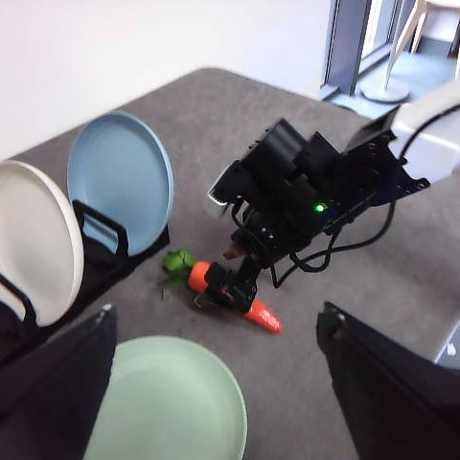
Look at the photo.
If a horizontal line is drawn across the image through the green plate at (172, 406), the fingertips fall above it.
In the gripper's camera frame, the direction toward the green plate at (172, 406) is down.
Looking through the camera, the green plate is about 18.6 inches away.
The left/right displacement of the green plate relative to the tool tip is 2.0 inches left.
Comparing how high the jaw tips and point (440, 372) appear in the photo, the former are higher.
